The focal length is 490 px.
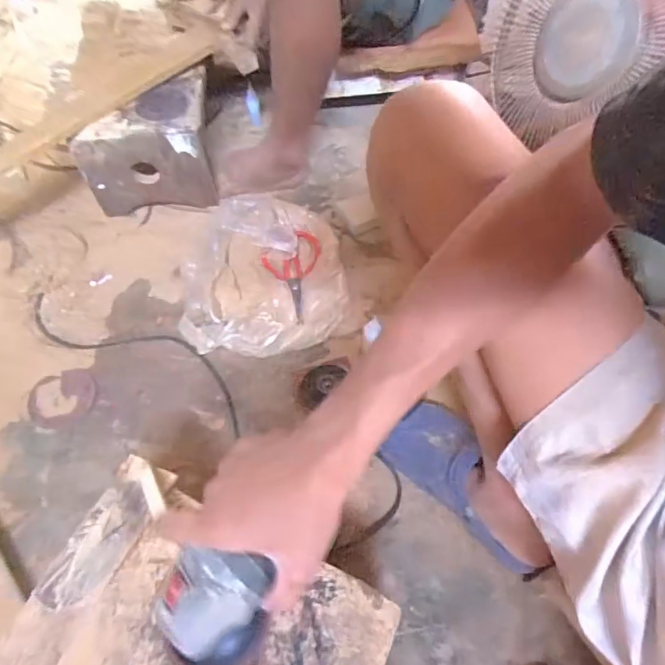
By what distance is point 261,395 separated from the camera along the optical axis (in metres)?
0.766

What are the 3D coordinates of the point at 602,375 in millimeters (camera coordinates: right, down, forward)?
(209, 34, 380)

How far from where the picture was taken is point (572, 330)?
40.3 centimetres

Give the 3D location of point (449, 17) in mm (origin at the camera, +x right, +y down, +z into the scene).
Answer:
(219, -592, 922)

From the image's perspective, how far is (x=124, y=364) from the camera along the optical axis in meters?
0.797

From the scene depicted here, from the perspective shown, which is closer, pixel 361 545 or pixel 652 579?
pixel 652 579

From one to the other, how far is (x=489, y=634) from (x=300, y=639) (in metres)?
0.285

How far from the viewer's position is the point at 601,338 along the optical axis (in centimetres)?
40.0

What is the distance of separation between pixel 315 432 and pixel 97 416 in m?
0.536

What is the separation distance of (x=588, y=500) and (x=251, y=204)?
686 mm

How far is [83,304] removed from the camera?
83.6 cm

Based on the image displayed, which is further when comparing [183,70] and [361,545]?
[183,70]

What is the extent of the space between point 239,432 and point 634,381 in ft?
1.737

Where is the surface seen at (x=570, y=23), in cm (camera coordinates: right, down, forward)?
(23.6, -30.6, 48.6)

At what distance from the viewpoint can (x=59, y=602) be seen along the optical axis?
1.508 ft

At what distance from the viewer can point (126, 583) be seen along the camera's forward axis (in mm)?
475

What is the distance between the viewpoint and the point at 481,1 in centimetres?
101.3

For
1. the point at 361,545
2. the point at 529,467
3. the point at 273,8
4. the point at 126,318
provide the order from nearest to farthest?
the point at 529,467, the point at 361,545, the point at 273,8, the point at 126,318

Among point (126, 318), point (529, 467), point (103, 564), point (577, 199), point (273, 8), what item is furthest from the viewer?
point (126, 318)

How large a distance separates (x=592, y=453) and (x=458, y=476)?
0.254 metres

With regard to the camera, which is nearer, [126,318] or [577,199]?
[577,199]

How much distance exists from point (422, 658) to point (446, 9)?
104.8 centimetres

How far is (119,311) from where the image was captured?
33.16 inches
